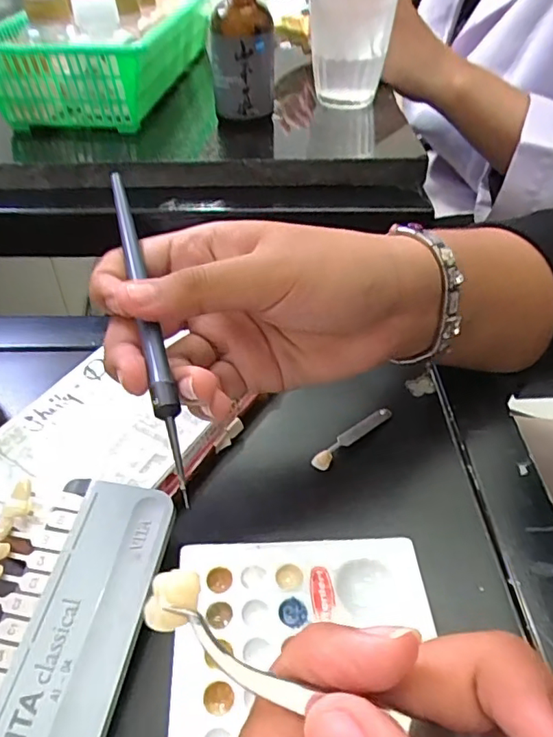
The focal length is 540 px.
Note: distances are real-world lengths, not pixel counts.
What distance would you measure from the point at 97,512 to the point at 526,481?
0.623 ft

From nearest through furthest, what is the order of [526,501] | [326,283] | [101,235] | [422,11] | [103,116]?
[326,283] → [526,501] → [101,235] → [103,116] → [422,11]

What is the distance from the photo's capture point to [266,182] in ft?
1.174

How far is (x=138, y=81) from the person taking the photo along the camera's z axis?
37.3 centimetres

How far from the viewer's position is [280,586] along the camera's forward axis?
0.203m

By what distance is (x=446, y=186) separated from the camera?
2.265 feet

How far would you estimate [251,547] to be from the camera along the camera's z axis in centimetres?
21.3

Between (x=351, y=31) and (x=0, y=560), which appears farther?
(x=351, y=31)

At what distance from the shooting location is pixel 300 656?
0.099 m

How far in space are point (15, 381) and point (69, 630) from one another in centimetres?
17.7

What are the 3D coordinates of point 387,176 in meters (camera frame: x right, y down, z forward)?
(0.072, -0.126, 0.362)

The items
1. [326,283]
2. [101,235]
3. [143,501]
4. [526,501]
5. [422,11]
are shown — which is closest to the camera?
[326,283]

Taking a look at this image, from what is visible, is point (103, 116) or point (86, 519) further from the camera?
point (103, 116)

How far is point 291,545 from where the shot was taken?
0.213 m

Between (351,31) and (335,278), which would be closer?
(335,278)

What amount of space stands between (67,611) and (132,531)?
0.036m

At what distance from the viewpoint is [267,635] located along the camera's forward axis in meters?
0.189

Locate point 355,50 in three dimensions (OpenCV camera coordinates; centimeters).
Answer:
(5.6, -22.9, 40.3)

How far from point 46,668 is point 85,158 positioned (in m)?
0.354

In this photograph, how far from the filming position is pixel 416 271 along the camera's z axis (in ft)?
0.723

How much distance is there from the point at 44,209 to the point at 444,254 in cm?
25.1

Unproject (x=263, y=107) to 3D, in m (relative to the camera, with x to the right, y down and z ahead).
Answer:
(-0.010, -0.182, 0.386)
